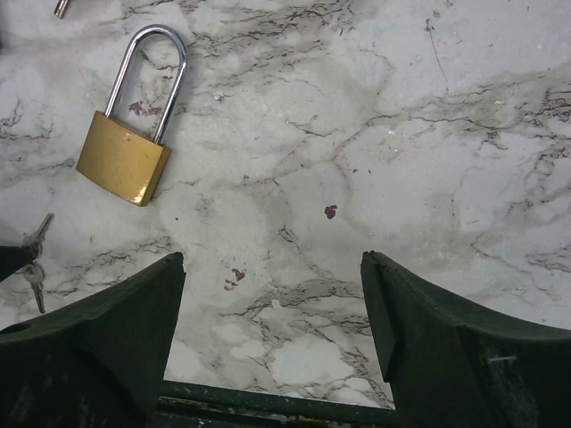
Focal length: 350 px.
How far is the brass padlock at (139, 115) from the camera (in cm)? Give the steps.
Actual size ≈ 11.3 cm
Edge pixels: (108, 190), (174, 32)
Size in the image = √((174 − 108)² + (190 − 32)²) = 171 px
Depth = focal length × actual size / size in the image = 350 × 11.3 / 171 = 23.1 cm
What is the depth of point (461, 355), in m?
0.069
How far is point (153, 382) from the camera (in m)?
0.116
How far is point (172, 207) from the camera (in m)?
0.249
